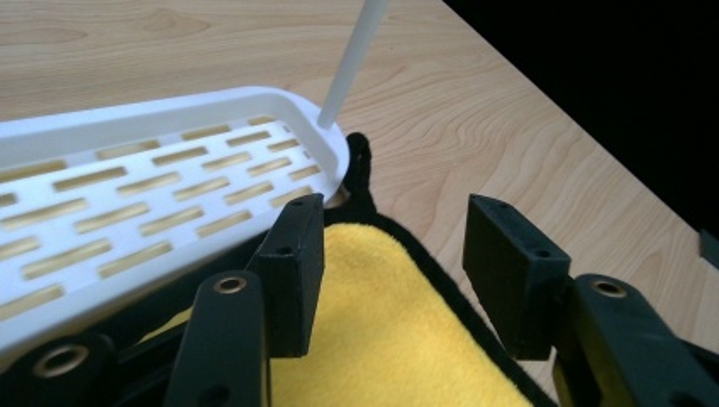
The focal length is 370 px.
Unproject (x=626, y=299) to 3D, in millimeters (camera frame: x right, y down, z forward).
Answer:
(46, 16, 63)

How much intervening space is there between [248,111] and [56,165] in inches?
3.02

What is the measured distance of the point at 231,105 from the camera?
16.5 cm

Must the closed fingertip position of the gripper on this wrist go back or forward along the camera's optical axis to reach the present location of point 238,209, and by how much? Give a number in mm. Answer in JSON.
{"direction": "forward", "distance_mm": 35}

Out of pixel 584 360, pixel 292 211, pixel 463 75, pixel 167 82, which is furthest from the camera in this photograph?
pixel 463 75

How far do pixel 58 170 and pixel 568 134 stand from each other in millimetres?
371

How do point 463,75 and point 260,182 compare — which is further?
point 463,75

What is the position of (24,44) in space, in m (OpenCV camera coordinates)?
(-0.152, -0.072, 0.166)

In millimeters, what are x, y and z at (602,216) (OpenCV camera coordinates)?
(186, 9, 280)

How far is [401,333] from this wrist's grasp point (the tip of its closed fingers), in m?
0.059

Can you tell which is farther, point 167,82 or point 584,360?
point 167,82

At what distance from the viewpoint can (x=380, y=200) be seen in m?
0.197

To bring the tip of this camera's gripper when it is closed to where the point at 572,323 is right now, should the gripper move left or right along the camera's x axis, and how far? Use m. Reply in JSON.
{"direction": "right", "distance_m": 0.029}

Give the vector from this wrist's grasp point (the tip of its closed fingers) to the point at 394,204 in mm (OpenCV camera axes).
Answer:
(9, -2, 88)

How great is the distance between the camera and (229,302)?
0.063 metres

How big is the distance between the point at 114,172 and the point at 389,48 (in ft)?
0.764

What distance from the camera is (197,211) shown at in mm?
140

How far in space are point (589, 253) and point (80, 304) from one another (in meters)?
0.273

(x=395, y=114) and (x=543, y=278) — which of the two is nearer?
(x=543, y=278)

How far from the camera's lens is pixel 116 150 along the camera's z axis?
0.459 ft

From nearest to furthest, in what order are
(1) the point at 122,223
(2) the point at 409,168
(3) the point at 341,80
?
(1) the point at 122,223 → (3) the point at 341,80 → (2) the point at 409,168

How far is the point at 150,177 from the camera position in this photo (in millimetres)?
140

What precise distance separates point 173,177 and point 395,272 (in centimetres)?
9.6

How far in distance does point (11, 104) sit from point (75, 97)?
21mm

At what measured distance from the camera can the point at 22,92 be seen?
0.501 ft

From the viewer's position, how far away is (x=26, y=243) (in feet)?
0.365

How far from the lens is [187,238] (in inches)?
5.18
